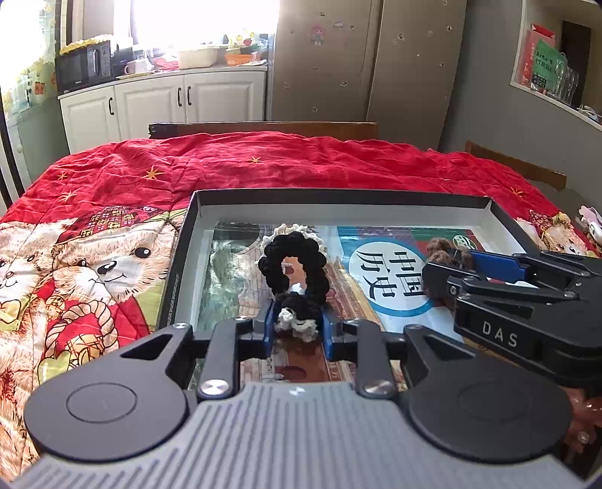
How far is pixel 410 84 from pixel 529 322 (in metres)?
1.353

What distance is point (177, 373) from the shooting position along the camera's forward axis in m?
0.072

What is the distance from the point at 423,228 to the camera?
25.8 centimetres

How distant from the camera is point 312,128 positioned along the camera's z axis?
0.520 m

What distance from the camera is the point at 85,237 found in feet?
0.707

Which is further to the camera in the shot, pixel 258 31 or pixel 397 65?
pixel 258 31

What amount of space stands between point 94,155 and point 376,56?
3.818 ft

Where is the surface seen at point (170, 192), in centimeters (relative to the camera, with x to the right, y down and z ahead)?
(-14.0, -5.2, 28.4)

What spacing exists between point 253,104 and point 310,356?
5.027 ft

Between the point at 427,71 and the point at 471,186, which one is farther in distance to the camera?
the point at 427,71

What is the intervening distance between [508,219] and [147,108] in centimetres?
170.0

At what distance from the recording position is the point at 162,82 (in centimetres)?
125.0

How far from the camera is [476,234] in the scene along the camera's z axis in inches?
10.36

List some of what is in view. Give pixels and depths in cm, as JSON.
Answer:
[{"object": "shallow black box", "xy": [341, 195], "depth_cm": 24.1}]

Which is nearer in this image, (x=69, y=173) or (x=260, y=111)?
(x=69, y=173)

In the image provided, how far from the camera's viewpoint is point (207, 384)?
0.062 metres

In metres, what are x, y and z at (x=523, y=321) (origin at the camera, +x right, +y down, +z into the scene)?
(0.089, 0.033, 0.079)

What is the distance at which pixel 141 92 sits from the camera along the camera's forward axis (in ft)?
4.107
